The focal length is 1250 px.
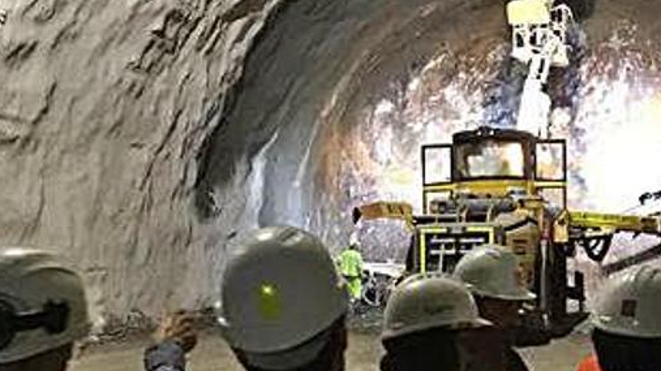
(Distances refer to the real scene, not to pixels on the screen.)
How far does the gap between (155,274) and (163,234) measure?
1.15 ft

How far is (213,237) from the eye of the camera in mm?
11894

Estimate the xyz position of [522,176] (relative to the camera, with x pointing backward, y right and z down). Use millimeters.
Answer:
(-13492, 2089, -99)

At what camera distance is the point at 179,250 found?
11.0 m

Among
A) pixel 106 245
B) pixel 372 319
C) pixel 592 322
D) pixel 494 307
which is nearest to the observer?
pixel 592 322

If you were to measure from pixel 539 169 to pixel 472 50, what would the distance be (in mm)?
1878

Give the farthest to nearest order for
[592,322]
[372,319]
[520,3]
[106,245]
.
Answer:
1. [520,3]
2. [372,319]
3. [106,245]
4. [592,322]

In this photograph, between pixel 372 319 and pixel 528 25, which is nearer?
pixel 372 319

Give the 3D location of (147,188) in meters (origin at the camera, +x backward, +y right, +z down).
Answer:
(-10.12, -1.47, 0.02)

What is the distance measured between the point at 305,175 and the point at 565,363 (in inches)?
254

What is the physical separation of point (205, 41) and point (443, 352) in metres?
7.90

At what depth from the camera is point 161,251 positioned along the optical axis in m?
10.6

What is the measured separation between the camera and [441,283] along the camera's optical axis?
8.87ft

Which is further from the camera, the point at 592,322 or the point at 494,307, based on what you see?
the point at 494,307

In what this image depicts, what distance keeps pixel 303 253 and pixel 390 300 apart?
68 cm

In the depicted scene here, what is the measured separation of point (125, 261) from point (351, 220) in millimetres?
6814

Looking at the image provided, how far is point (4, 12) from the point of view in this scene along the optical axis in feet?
24.9

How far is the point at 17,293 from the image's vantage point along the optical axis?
82.0 inches

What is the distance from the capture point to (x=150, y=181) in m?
10.1

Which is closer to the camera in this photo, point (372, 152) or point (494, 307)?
point (494, 307)

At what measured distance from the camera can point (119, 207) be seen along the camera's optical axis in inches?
380

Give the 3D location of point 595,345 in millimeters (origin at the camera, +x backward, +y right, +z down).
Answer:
(-2310, 495, 300)

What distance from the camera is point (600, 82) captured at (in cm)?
1630
